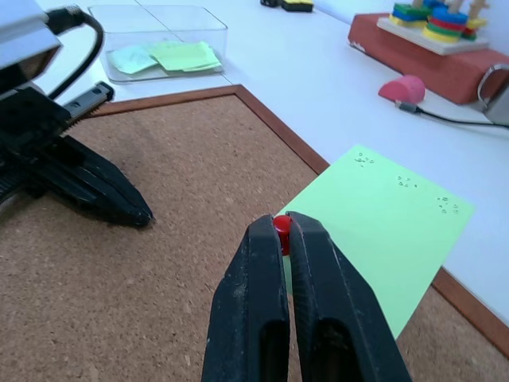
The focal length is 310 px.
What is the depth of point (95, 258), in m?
0.18
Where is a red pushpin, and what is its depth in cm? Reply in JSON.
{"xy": [281, 222], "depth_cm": 10.0}
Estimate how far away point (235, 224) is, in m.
0.21
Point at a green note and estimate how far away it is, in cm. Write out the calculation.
Location: (396, 224)
Edges: (333, 164), (435, 273)
Size in pixels = sqrt((435 - 333)^2 + (273 - 164)^2) = 149 px
Physical size: about 6.1 cm
Depth = focal length * physical size / size in pixels = 310 * 6.1 / 149 = 12.7 cm
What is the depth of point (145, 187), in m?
0.23
